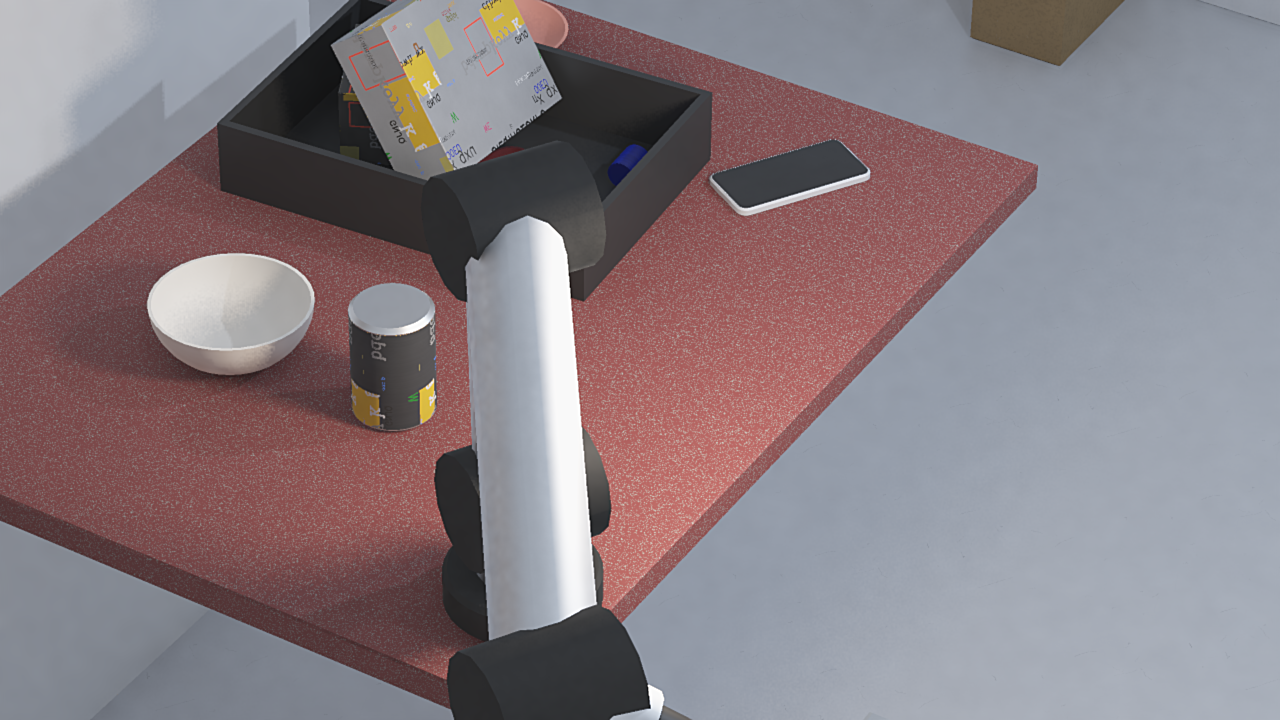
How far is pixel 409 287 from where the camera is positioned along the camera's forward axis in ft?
11.842

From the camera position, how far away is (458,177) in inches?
125.97

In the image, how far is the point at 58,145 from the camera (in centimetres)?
406.8

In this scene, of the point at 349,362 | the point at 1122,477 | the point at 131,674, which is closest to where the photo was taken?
the point at 349,362

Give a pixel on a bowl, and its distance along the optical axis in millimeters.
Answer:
[231, 312], 3748 millimeters

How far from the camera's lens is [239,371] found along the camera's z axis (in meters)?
3.655

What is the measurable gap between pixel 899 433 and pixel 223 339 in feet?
4.439

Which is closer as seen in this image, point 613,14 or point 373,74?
point 373,74

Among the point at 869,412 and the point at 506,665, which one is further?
the point at 869,412

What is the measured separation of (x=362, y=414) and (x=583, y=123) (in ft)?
1.662

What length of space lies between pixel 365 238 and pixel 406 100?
0.139m

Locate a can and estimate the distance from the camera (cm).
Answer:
(392, 357), 357.4 cm

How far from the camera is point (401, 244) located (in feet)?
12.630

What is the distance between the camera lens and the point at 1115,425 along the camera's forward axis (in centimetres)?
491.4

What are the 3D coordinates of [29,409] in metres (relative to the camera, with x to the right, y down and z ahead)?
(-0.528, 0.043, 3.645)

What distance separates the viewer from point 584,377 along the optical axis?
3.693 metres

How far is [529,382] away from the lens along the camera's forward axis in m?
3.078

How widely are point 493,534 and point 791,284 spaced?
2.835ft

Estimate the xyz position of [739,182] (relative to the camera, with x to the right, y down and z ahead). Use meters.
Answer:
(0.093, -0.165, 3.927)
